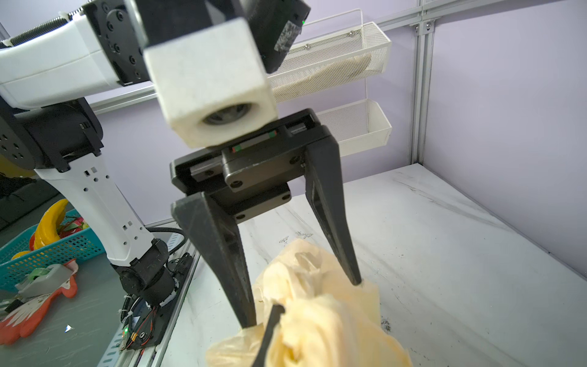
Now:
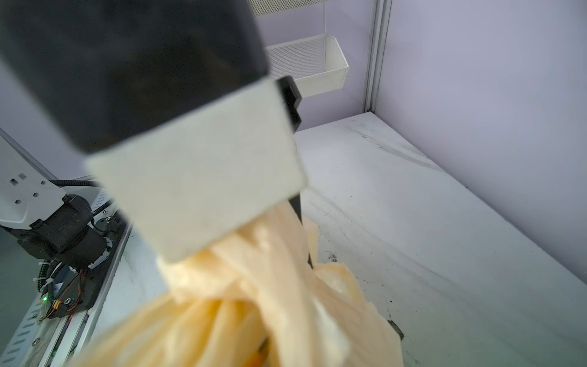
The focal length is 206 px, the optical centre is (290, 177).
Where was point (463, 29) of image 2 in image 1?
[512, 89]
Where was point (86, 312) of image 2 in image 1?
[154, 348]
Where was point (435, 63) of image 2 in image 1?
[486, 120]
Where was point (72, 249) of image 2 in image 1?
[152, 286]
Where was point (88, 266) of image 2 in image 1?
[159, 304]
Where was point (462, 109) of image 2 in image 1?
[525, 165]
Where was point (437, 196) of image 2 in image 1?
[508, 261]
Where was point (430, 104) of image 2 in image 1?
[486, 159]
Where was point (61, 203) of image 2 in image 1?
[150, 245]
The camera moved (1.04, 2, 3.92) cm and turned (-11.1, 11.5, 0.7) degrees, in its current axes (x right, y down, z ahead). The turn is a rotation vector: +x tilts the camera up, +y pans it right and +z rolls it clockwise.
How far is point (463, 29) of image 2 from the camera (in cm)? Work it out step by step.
In image 1: (512, 89)
Lens distortion: small, but non-square pixels can throw off triangulation
Depth by eye: about 37.5 cm
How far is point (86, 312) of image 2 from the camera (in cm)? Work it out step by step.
In image 1: (154, 348)
Lens distortion: small, but non-square pixels can throw off triangulation
Depth by eye: about 34.7 cm
